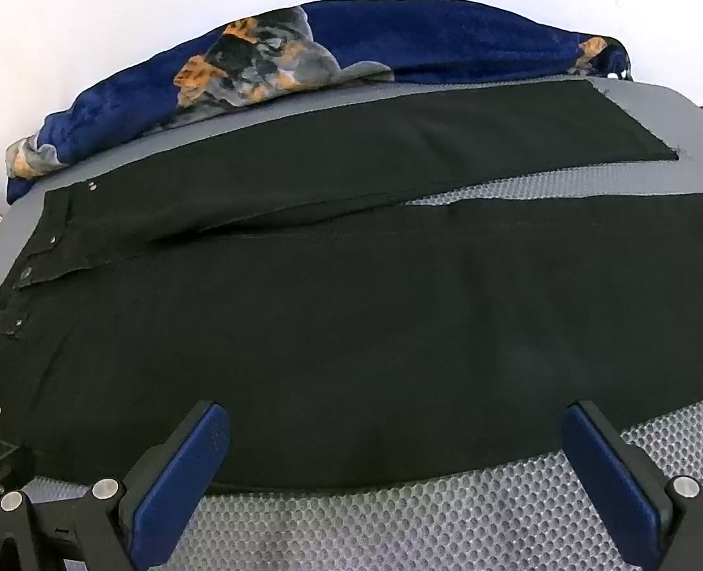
- How far away from the viewer does the spot at <351, 57> sit?
- 42 cm
- How far away from the viewer does the spot at <117, 379> sit?
- 24 cm
- How far away from the viewer does the spot at <640, 17> sit?
- 40 cm
